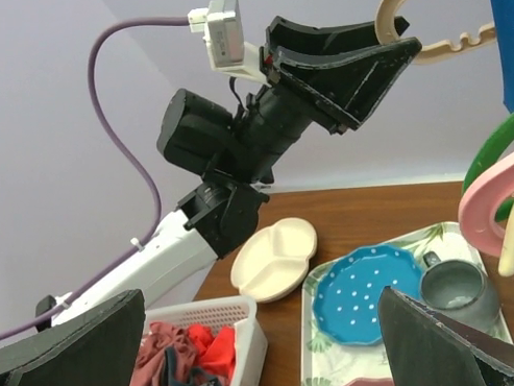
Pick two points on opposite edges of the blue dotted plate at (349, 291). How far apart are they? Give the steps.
Real span ≈ 19.1 cm
Edge pixels: (327, 334), (403, 250)
Apparent span = sqrt((403 - 327)^2 + (334 - 250)^2) = 113 px
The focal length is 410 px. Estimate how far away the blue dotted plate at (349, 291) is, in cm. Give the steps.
Distance from the camera = focal length * real span / apparent span = 410 * 19.1 / 113 = 69.3 cm
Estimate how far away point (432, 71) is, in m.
0.655
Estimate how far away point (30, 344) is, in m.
0.091
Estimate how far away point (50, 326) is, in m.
0.417
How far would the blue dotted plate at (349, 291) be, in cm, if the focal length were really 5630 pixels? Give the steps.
Distance from the camera = focal length * real span / apparent span = 5630 * 19.1 / 113 = 951.6 cm
